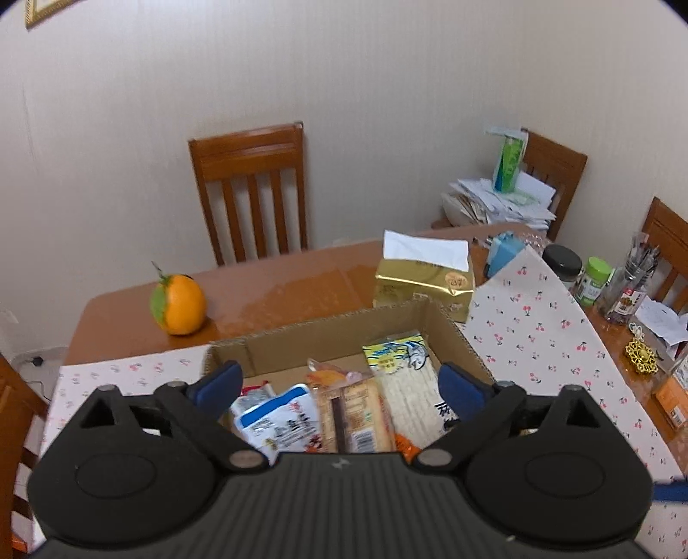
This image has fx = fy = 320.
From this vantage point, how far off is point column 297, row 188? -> 107 centimetres
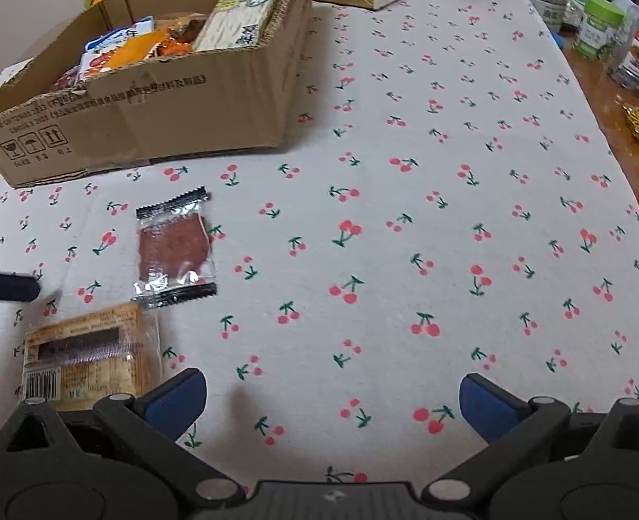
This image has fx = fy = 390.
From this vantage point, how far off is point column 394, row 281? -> 20 centimetres
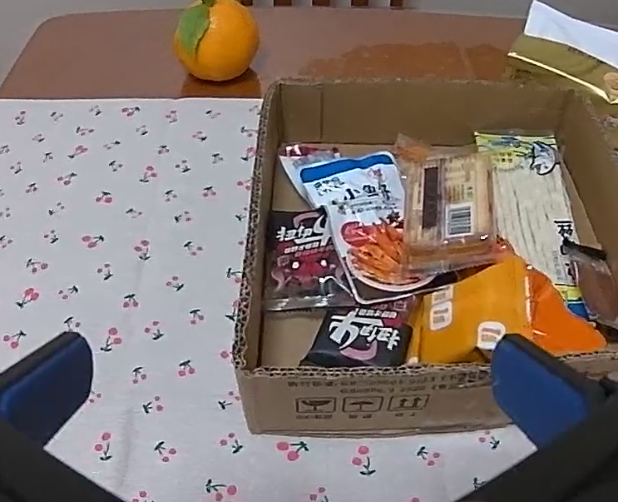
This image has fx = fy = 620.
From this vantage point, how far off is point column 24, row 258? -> 43 centimetres
